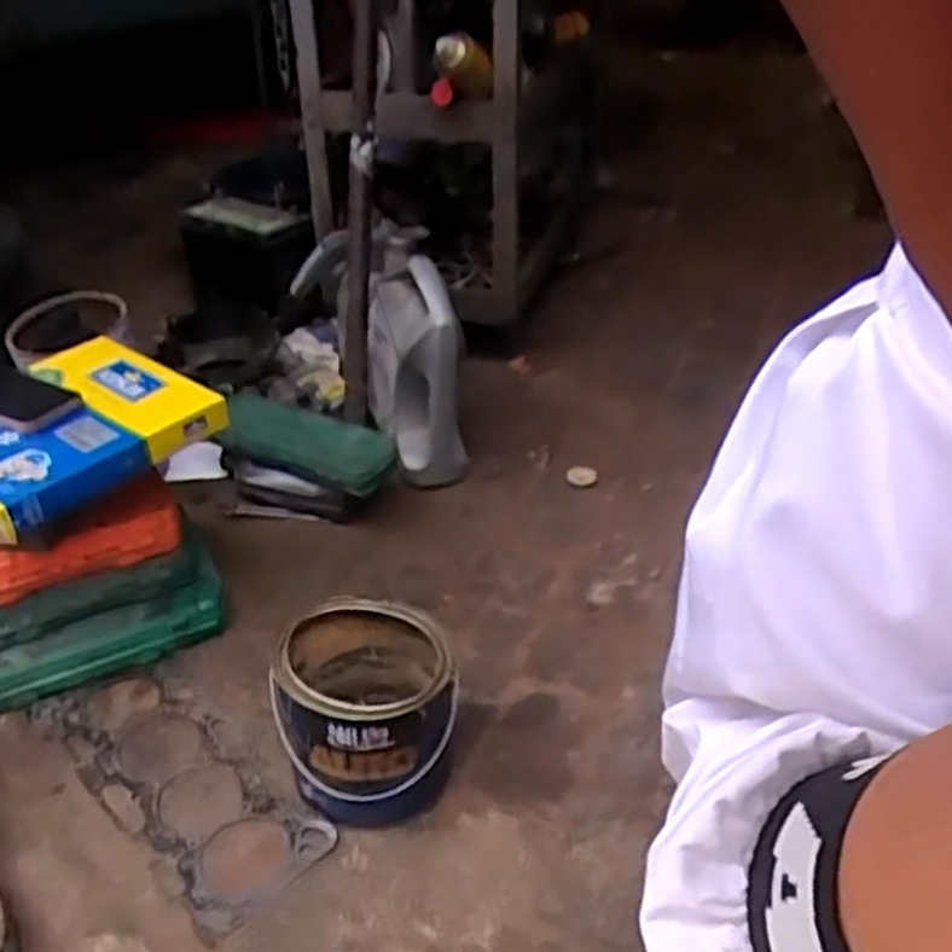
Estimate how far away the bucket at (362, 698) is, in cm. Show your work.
Endpoints: (362, 597), (362, 828)
True size: about 21.4 cm
Size in pixels = 828 - 597 = 231 px
Focal length: about 920 px
Depth = focal length * true size / size in pixels = 920 * 21.4 / 231 = 85.2 cm
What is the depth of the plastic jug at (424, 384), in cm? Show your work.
Endpoints: (410, 255), (421, 486)
True size: about 31.3 cm
Size in pixels = sqrt((421 - 410)^2 + (486 - 255)^2) = 231 px
Depth = focal length * true size / size in pixels = 920 * 31.3 / 231 = 124.7 cm
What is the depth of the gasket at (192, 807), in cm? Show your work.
Endpoints: (64, 693), (259, 914)
True size: about 28.1 cm
Size in pixels = sqrt((259 - 64)^2 + (914 - 693)^2) = 295 px
Depth = focal length * true size / size in pixels = 920 * 28.1 / 295 = 87.6 cm
